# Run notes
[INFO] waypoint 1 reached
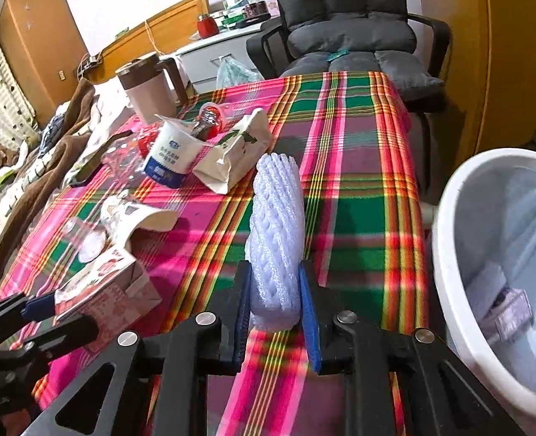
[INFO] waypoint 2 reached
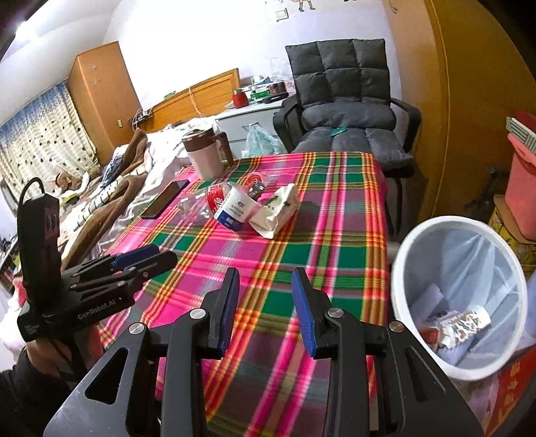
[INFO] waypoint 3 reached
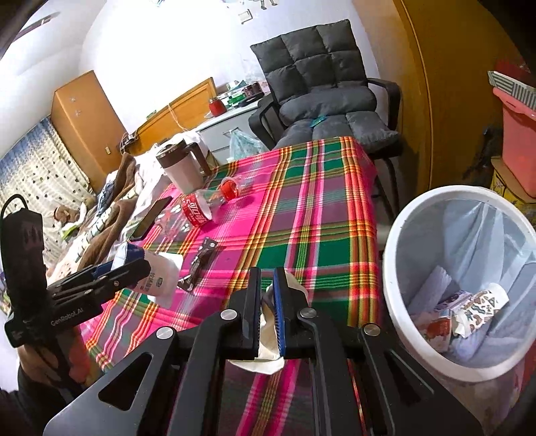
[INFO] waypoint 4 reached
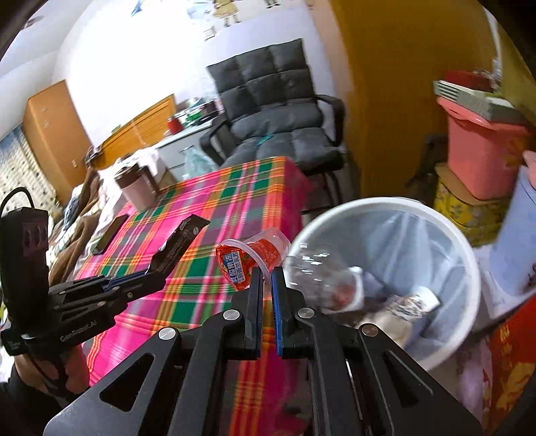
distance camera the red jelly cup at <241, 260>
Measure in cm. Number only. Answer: 12.9
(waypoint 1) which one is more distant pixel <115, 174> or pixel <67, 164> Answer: pixel <67, 164>
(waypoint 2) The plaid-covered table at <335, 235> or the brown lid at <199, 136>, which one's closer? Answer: plaid-covered table
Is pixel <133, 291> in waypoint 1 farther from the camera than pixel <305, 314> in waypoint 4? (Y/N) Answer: Y
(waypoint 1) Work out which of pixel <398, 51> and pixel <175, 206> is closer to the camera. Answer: pixel <175, 206>
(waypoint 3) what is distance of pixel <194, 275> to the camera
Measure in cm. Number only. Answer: 27.4
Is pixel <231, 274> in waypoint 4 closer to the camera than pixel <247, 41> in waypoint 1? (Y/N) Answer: Y
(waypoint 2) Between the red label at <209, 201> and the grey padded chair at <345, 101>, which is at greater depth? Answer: grey padded chair
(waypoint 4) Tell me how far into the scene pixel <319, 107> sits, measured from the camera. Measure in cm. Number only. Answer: 75.1
